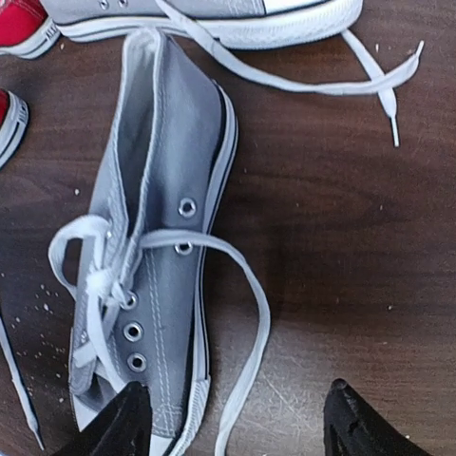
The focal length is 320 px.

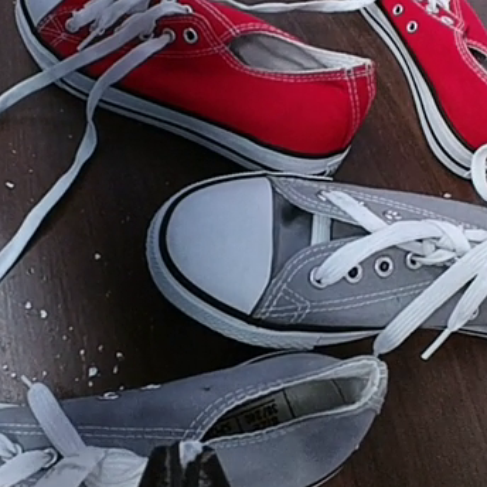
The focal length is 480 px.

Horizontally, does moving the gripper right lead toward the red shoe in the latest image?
Yes
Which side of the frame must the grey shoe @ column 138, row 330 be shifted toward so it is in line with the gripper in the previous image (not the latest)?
right
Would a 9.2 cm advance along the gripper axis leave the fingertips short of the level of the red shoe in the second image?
Yes
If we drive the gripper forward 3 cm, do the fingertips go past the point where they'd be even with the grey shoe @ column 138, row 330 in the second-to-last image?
No
